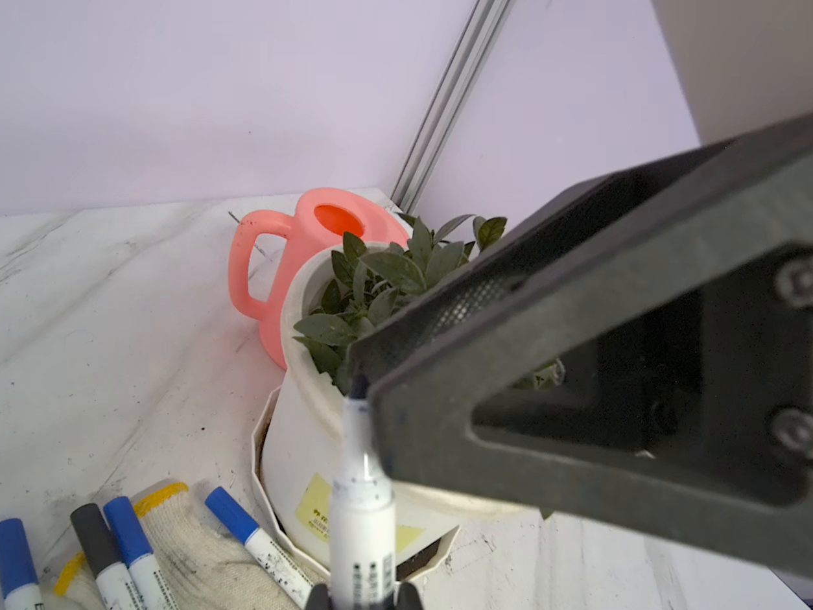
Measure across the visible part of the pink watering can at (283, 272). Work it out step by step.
True span ≈ 13.0 cm
Edge pixels: (243, 314), (358, 196)
Apparent span = √((358 - 243)² + (314 - 196)²) = 165 px
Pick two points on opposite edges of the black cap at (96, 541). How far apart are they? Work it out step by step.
True span ≈ 3.3 cm
Edge pixels: (79, 507), (109, 566)
Apparent span = √((109 - 79)² + (566 - 507)²) = 66 px
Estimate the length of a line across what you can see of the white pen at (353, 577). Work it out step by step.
True span ≈ 1.2 cm
Edge pixels: (330, 577), (396, 577)
Apparent span = 396 - 330 = 66 px
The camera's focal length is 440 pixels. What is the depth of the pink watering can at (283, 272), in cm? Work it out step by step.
Distance = focal length · true span / apparent span = 440 · 13.0 / 165 = 34.7 cm
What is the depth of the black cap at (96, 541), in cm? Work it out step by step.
Distance = focal length · true span / apparent span = 440 · 3.3 / 66 = 22.0 cm
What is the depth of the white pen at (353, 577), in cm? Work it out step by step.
Distance = focal length · true span / apparent span = 440 · 1.2 / 66 = 8.0 cm
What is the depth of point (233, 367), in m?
0.351
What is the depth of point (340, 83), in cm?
48.4
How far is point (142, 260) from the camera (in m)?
0.381
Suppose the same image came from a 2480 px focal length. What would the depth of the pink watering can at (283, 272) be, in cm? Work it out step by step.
Distance = focal length · true span / apparent span = 2480 · 13.0 / 165 = 195.4 cm
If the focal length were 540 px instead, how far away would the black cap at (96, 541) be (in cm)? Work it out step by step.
Distance = focal length · true span / apparent span = 540 · 3.3 / 66 = 27.0 cm
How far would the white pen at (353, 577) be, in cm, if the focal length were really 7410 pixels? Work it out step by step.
Distance = focal length · true span / apparent span = 7410 · 1.2 / 66 = 134.7 cm
